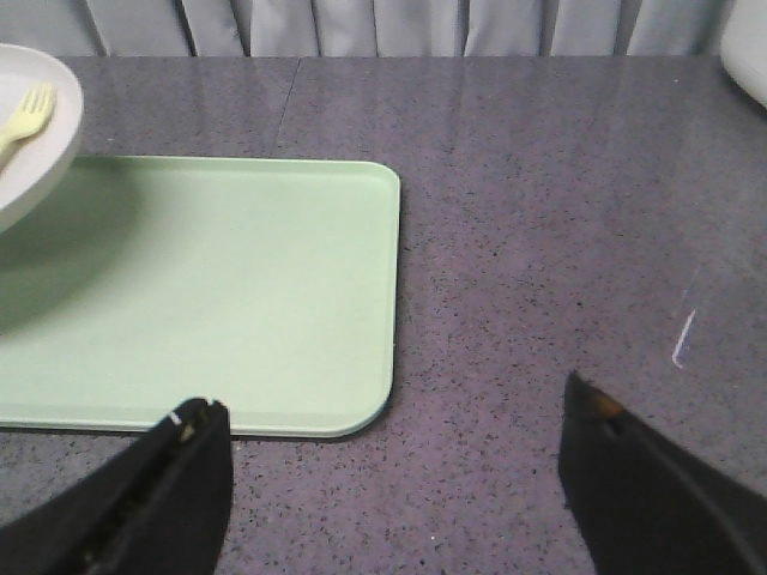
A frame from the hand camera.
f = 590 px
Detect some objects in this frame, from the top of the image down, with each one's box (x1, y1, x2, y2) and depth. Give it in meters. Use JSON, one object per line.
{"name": "white round object", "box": [720, 0, 767, 107], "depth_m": 0.571}
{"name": "white round object", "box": [0, 43, 84, 232], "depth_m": 0.389}
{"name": "yellow fork", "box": [0, 83, 55, 165], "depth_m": 0.414}
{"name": "light green tray", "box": [0, 157, 399, 436], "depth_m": 0.400}

